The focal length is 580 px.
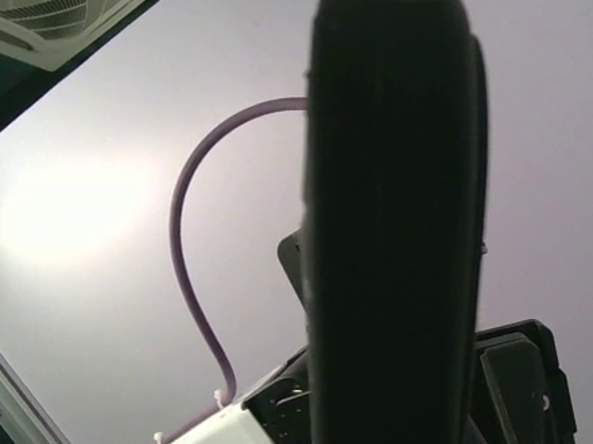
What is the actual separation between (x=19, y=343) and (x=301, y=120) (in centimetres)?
52.1

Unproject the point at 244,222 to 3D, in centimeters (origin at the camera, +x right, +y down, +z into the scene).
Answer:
(-6.9, 0.2, 83.9)

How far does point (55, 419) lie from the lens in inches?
35.38

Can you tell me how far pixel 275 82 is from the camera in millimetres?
823

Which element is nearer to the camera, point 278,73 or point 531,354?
point 531,354

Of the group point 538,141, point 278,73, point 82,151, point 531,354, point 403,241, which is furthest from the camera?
point 82,151

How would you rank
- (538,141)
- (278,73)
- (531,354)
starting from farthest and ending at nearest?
(278,73)
(538,141)
(531,354)

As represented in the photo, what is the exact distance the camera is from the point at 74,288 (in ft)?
2.909

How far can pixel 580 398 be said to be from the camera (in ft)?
2.497

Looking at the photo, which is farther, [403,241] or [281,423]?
[281,423]

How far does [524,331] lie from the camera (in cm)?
22.5

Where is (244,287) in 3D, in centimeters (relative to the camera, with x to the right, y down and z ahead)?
(-7.0, 9.3, 84.2)

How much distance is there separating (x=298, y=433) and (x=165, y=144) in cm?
58.6

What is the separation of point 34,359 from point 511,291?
69.4 centimetres

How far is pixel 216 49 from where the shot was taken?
83.5cm

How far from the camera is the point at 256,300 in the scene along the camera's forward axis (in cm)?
84.0

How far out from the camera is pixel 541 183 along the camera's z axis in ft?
2.506

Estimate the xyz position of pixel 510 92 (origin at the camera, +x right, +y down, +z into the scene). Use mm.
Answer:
(294, -180, 768)

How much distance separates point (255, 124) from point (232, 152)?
5.1cm

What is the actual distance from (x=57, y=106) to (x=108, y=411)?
44.1 centimetres

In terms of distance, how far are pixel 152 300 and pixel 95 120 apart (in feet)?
0.874

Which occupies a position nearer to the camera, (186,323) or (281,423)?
(281,423)

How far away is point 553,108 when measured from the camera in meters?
0.759
